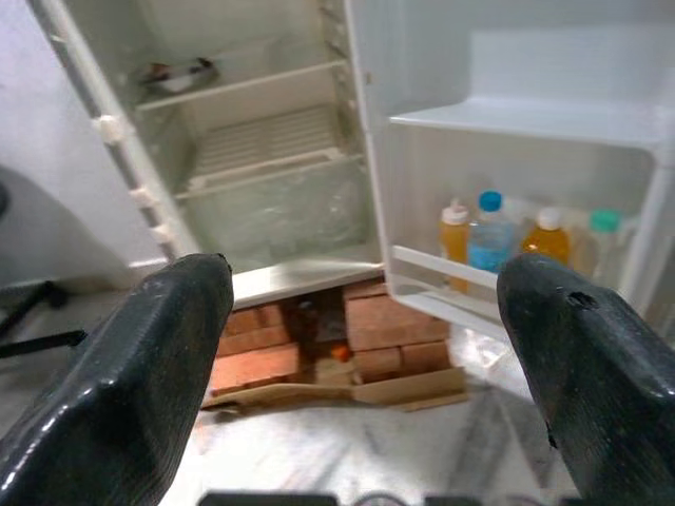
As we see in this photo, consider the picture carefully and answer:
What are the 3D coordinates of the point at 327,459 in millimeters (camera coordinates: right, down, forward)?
(-25, 419, 860)

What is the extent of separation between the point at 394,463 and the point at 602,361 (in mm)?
873

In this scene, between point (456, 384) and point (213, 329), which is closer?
point (213, 329)

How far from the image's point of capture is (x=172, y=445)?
0.232ft

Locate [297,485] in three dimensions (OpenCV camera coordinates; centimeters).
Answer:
(-8.1, 45.6, 82.9)

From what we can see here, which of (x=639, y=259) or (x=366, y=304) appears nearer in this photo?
(x=639, y=259)

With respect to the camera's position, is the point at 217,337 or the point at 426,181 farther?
the point at 426,181

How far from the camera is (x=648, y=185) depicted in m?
0.423

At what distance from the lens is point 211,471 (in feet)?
2.888

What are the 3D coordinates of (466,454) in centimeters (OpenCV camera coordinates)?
(24.6, 39.6, 82.8)

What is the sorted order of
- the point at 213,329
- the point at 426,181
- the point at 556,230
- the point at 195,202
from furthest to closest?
the point at 195,202, the point at 426,181, the point at 556,230, the point at 213,329

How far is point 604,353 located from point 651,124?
460 mm

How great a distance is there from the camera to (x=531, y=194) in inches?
21.15

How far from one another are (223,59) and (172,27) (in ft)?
0.827

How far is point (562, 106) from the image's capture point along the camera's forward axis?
47.3cm

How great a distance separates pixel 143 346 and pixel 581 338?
0.067 meters

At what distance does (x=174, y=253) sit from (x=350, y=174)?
1.227ft

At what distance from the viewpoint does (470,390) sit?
0.919 m

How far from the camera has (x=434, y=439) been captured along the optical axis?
85.9cm

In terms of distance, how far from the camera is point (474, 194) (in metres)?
0.594

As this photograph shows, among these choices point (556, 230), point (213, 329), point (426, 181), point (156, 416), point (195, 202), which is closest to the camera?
point (156, 416)

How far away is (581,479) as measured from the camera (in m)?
0.071

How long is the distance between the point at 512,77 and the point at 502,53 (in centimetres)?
2.9
